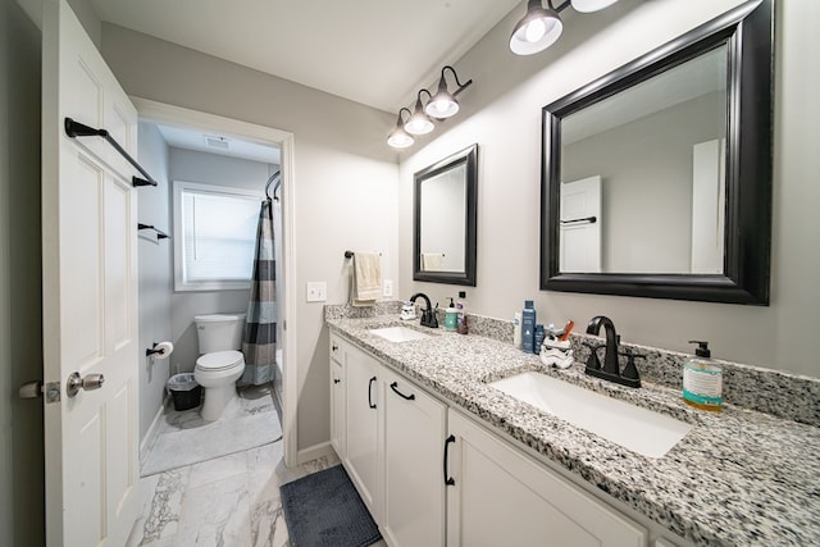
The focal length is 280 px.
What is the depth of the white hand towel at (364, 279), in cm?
195.4
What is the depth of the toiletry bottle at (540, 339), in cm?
115.1
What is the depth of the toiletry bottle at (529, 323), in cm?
116.9
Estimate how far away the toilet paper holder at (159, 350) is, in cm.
138.2
